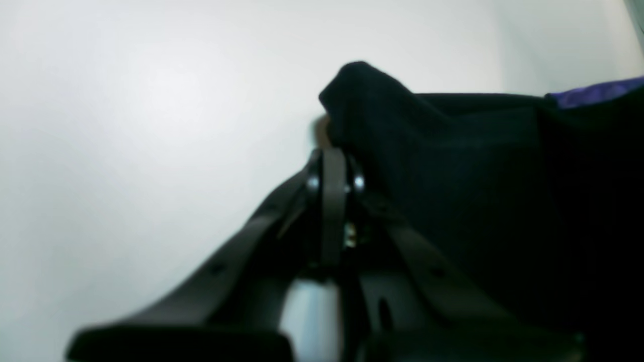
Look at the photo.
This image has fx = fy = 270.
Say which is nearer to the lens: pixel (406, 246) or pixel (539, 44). Pixel (406, 246)
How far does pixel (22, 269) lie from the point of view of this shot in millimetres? 83 mm
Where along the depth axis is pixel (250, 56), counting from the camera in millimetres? 118 mm
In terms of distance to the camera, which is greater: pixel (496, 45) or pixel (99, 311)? Pixel (496, 45)
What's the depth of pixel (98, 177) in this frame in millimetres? 93 mm
